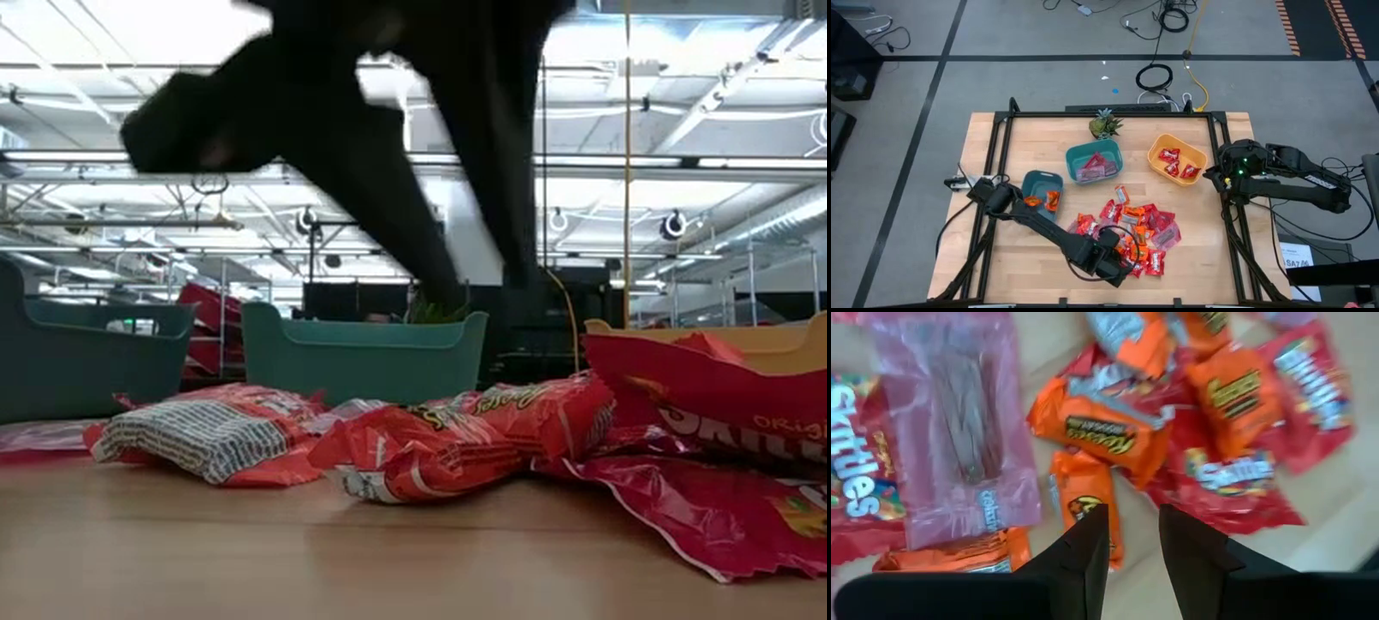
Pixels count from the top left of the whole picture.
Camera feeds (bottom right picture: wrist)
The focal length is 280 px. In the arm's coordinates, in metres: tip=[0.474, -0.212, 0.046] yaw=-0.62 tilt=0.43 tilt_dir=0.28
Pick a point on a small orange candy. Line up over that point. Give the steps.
Small orange candy: pixel (1084, 505)
Going straight down, the gripper lands at: (1109, 504)
Gap right in the image: about -0.014 m
Gap up in the image: about 0.000 m
Image right, in the arm's axes = (cos(yaw), sin(yaw)) = (cos(-0.62), sin(-0.62)) = (0.814, -0.581)
Image up, in the arm's axes = (-sin(yaw), cos(yaw)) = (0.581, 0.814)
Move = gap right * image right + gap up * image up = -0.014 * (0.814, -0.581) + 0.000 * (0.581, 0.814) = (-0.011, 0.008) m
Target = tip + move = (0.474, -0.212) + (-0.011, 0.008) = (0.463, -0.204) m
Distance to move = sqrt((-0.011)^2 + 0.008^2) = 0.014 m
Lined up before moving (within 0.02 m)? 0.014 < 0.02, so yes
